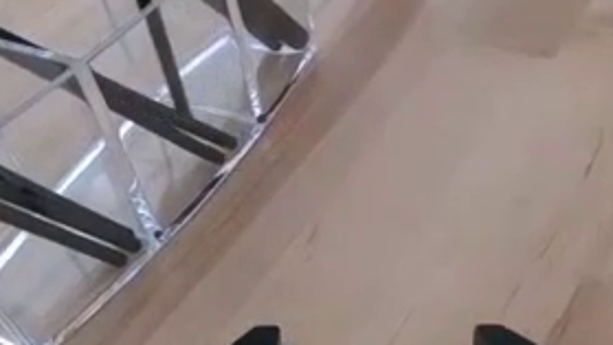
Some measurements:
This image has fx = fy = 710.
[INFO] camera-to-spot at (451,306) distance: 21.5 cm
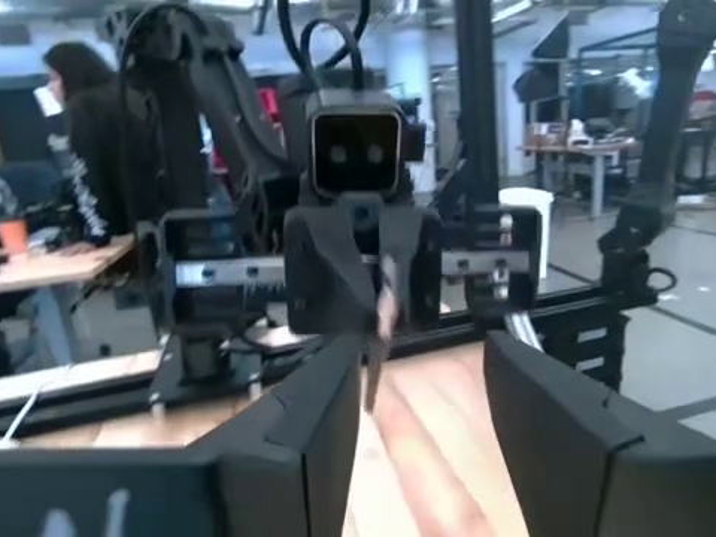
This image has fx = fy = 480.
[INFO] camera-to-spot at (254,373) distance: 56.2 cm
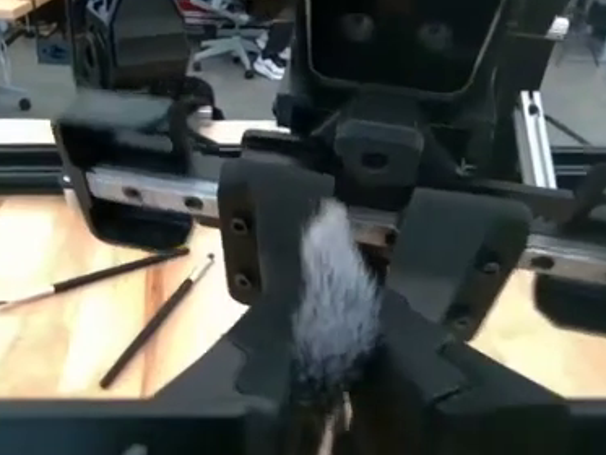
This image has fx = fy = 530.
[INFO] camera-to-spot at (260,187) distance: 12.7 cm
